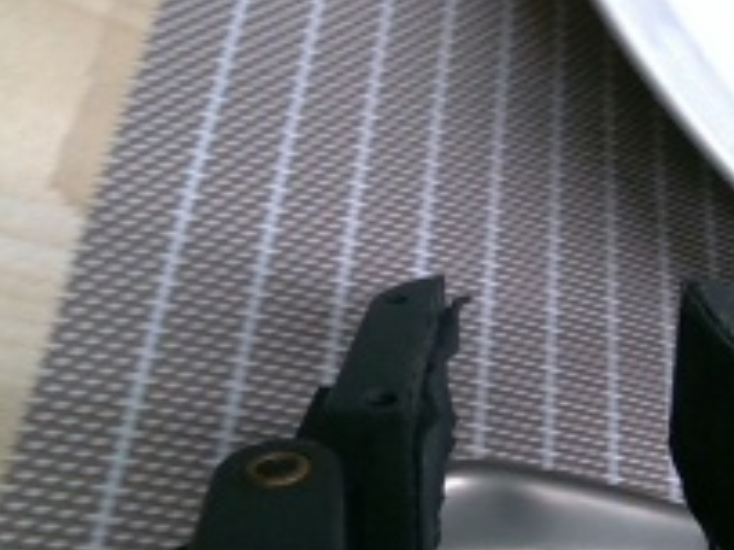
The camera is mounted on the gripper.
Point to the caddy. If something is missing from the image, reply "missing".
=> missing
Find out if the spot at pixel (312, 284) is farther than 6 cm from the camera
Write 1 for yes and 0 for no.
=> 1
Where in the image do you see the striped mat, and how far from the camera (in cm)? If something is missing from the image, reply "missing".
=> (276, 200), 13.1 cm
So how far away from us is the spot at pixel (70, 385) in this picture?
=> 11.1 cm
